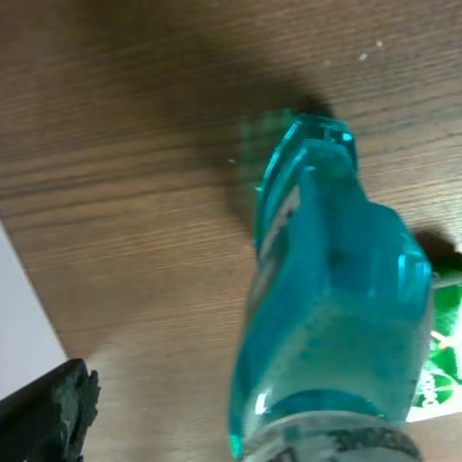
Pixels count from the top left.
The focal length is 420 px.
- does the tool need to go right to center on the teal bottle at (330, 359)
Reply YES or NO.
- YES
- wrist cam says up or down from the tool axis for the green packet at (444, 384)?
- down
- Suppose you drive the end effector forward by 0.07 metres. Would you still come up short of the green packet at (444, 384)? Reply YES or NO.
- YES
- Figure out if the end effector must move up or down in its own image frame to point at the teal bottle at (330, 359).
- up
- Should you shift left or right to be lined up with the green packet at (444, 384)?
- right
